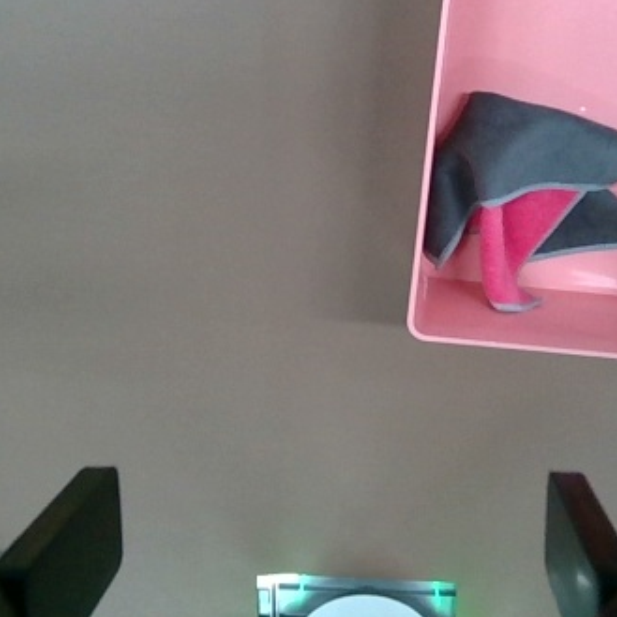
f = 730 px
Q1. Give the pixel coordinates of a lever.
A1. I'd need a view that shows the lever, and this one doesn't.

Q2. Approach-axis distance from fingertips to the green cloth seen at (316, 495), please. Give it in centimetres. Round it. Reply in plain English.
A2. The camera can't see the green cloth from here.

